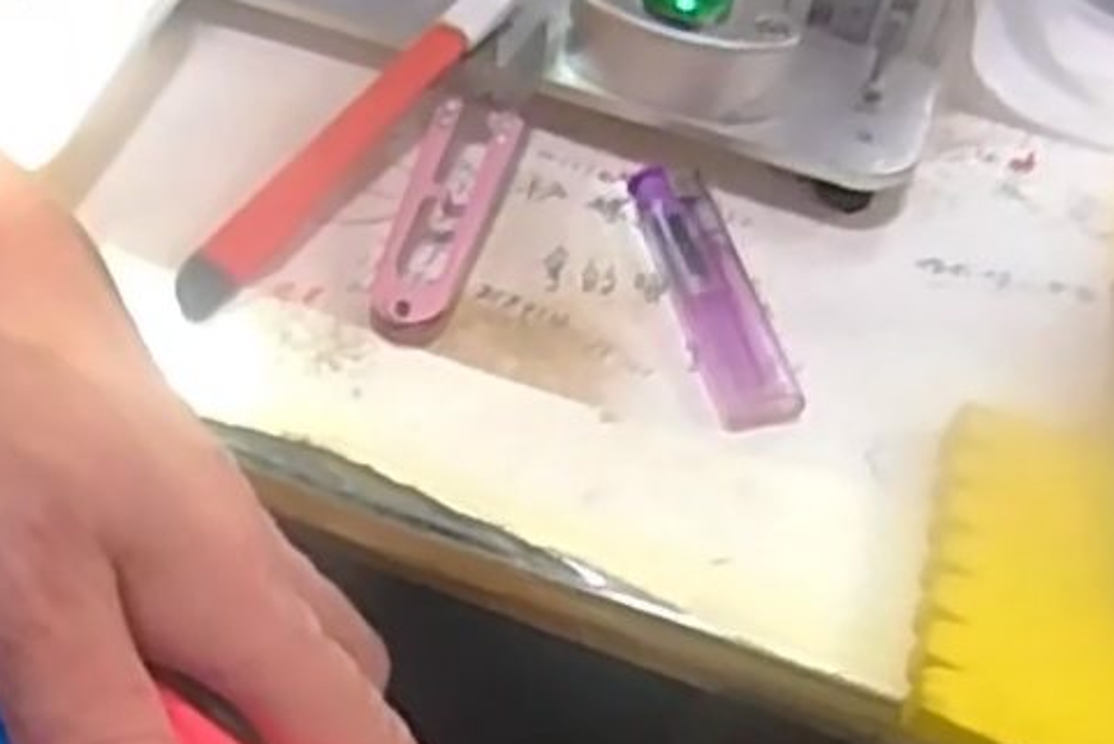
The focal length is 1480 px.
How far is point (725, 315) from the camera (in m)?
0.352
